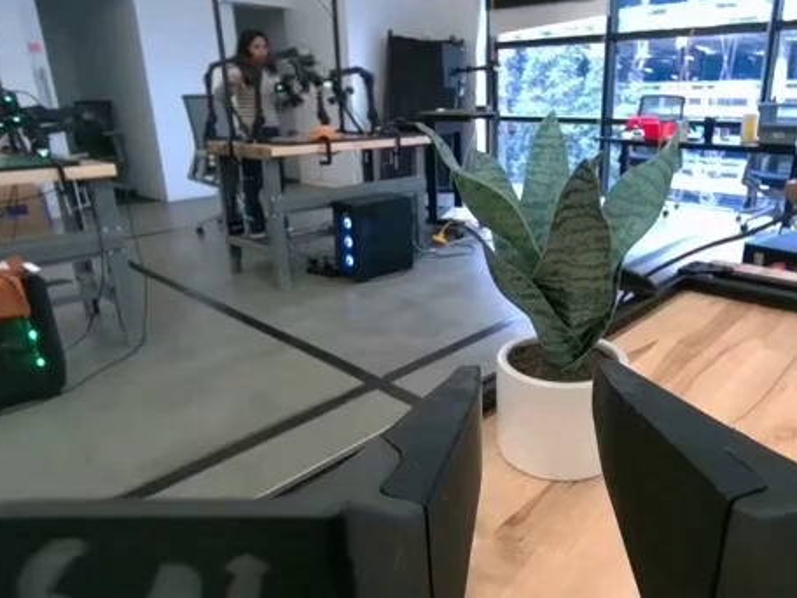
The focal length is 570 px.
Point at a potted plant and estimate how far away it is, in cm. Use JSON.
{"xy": [565, 233], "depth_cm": 32.3}
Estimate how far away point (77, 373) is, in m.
2.438
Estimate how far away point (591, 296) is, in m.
0.357
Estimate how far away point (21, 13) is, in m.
3.977
